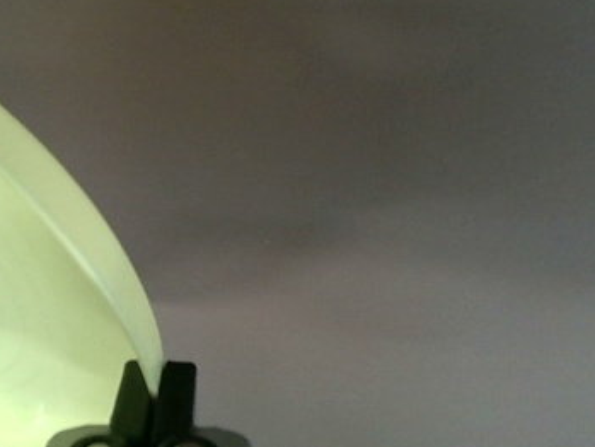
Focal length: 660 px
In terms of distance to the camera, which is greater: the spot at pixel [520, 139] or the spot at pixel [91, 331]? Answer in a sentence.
Seen from the camera, of the spot at pixel [520, 139] and the spot at pixel [91, 331] the further one is the spot at pixel [520, 139].
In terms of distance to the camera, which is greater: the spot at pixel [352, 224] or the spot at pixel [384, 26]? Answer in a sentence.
Seen from the camera, of the spot at pixel [352, 224] and the spot at pixel [384, 26] the further one is the spot at pixel [352, 224].
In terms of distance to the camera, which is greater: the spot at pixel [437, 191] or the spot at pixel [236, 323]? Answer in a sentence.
Seen from the camera, of the spot at pixel [437, 191] and the spot at pixel [236, 323] the further one is the spot at pixel [236, 323].
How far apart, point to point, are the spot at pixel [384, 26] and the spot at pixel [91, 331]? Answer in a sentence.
The spot at pixel [91, 331] lies at a distance from the spot at pixel [384, 26] of about 127mm.
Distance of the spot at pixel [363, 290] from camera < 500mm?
Yes.
